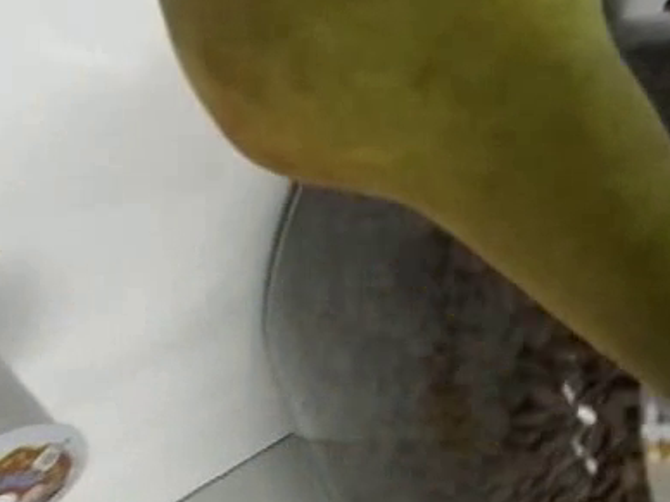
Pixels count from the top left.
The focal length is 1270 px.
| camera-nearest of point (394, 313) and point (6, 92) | point (6, 92) |
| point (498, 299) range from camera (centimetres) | 31 |
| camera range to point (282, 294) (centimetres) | 39 |
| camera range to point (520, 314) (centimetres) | 31 |
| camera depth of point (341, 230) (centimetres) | 36 |
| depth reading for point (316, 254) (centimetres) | 37 |
